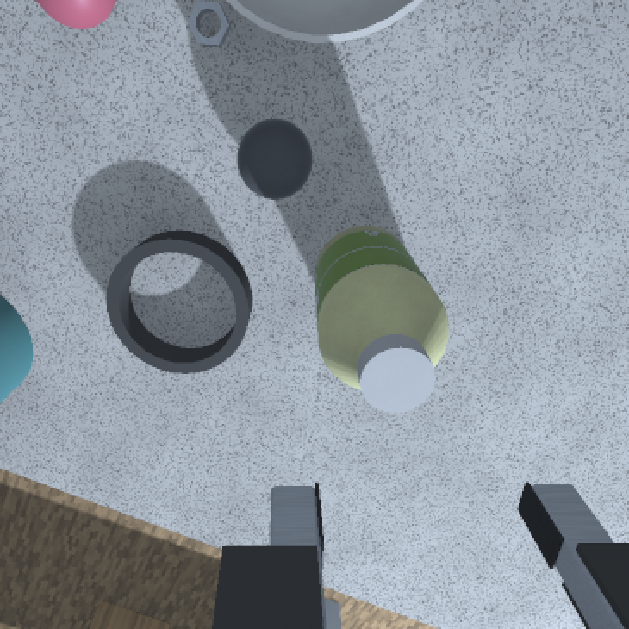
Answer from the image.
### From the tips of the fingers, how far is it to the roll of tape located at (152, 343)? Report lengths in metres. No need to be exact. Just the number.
0.25

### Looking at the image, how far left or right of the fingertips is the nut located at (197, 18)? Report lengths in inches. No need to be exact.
left by 3

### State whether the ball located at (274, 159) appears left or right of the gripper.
left

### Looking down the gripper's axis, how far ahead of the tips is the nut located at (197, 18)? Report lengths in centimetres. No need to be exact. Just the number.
22

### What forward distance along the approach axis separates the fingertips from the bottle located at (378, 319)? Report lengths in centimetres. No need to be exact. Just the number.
9

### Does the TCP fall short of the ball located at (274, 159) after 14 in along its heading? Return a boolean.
False

